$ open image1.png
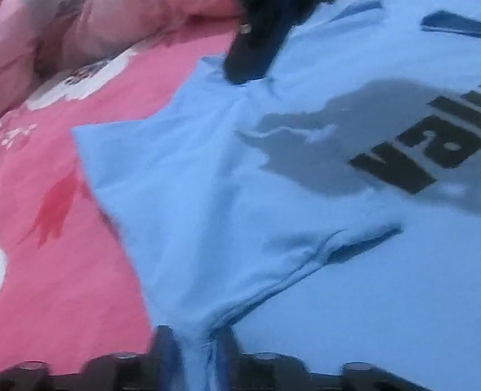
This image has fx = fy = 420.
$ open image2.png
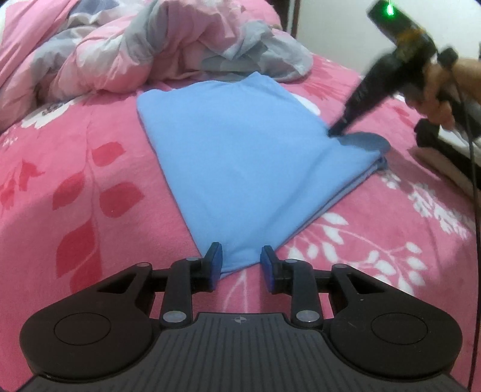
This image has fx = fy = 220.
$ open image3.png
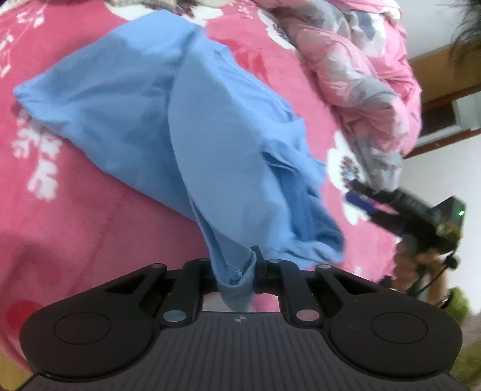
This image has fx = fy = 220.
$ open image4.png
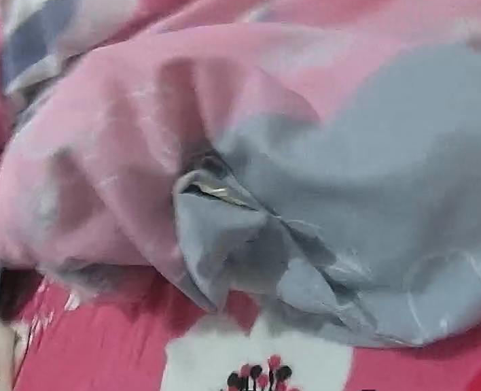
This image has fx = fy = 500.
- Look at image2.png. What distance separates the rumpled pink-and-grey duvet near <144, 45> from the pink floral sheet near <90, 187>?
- 26 cm
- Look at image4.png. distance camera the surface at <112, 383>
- Approximately 47 cm.
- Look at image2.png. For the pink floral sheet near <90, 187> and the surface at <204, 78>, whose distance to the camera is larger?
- Farther: the surface at <204, 78>
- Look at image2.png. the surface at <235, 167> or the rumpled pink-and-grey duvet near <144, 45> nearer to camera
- The surface at <235, 167> is closer to the camera.
